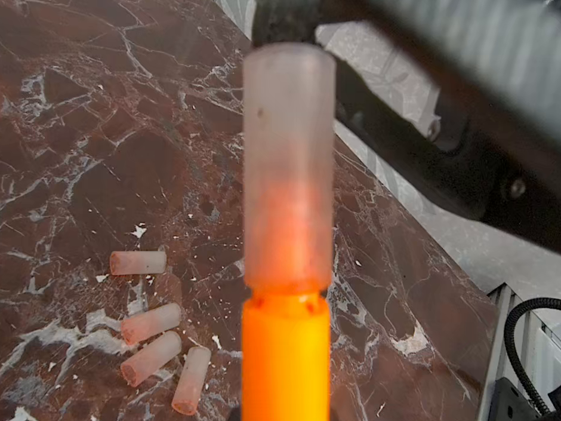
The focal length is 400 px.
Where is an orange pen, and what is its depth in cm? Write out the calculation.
Pixel: (278, 395)
Endpoints: (246, 302), (326, 302)
Size in pixels = 326 - 246 = 80 px
Real size ≈ 1.3 cm
Distance = focal length × real size / size in pixels = 400 × 1.3 / 80 = 6.5 cm
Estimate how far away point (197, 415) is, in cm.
25.2
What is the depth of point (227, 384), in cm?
27.5
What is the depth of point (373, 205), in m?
0.566
